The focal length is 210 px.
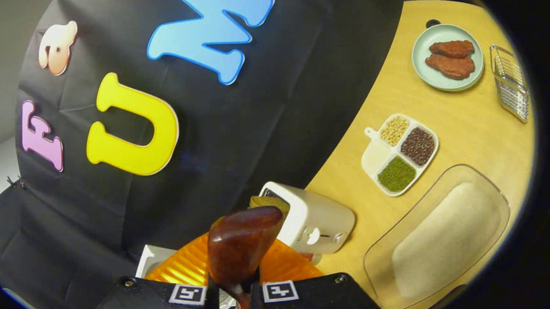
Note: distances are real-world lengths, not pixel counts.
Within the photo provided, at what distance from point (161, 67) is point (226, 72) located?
18.8 centimetres

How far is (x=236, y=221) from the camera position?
0.074 metres

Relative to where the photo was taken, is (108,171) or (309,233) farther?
(108,171)

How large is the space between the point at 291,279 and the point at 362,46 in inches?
27.55

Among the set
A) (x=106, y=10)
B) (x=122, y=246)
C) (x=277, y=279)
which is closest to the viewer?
(x=277, y=279)

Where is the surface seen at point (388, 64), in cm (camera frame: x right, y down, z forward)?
(35.0, -28.3, 47.5)

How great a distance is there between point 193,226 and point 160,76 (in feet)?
1.957

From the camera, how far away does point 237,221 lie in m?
0.074

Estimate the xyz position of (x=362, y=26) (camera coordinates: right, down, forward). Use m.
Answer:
(0.318, -0.453, 0.497)

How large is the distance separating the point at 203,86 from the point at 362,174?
491 millimetres

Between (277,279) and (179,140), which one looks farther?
(179,140)

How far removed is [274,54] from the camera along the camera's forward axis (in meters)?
0.511

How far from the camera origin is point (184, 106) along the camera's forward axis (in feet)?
1.692

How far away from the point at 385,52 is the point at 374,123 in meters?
0.336

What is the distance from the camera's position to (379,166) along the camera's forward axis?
413 millimetres

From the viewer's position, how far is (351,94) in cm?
59.8

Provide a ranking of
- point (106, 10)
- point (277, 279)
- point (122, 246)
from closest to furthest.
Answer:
point (277, 279)
point (106, 10)
point (122, 246)

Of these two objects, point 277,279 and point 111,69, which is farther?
point 111,69

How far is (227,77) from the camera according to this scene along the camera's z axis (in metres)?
0.513

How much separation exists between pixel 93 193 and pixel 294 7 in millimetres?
1010

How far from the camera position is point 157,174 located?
0.567 meters

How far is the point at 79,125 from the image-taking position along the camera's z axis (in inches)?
17.13

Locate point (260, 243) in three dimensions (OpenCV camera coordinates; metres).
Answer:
(-0.004, 0.040, 0.074)
